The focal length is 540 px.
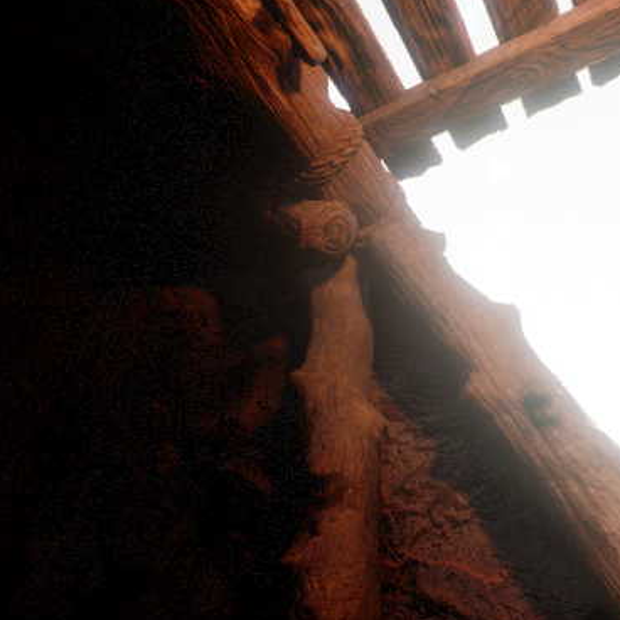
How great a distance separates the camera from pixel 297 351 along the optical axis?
3349 millimetres

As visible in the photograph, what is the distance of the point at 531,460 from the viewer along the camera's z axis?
194cm

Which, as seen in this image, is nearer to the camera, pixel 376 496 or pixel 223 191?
pixel 376 496

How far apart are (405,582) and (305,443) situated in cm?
72

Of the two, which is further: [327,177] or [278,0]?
[327,177]

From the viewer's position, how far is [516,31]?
2648 mm

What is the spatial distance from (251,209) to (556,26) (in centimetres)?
196

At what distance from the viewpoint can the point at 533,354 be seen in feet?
7.36

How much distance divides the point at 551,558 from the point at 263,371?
6.19 ft

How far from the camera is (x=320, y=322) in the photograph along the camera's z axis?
3.00 m

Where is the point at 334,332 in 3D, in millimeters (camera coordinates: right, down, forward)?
(142, 115, 2925)

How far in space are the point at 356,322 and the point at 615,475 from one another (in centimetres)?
152

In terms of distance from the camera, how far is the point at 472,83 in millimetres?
2773

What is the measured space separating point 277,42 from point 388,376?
5.81ft

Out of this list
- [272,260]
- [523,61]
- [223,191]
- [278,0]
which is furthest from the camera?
[272,260]

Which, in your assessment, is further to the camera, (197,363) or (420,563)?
(197,363)

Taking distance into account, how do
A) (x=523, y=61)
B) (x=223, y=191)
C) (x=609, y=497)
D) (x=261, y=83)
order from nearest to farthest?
(x=609, y=497), (x=261, y=83), (x=523, y=61), (x=223, y=191)

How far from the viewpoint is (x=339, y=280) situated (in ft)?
10.3

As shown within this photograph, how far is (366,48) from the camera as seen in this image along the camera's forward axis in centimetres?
278

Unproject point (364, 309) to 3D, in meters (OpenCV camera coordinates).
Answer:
(0.32, -0.01, 3.10)

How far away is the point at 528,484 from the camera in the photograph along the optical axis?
2000mm

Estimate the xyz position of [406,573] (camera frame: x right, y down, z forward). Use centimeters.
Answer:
(41, 108, 228)

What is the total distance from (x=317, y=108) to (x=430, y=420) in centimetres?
165
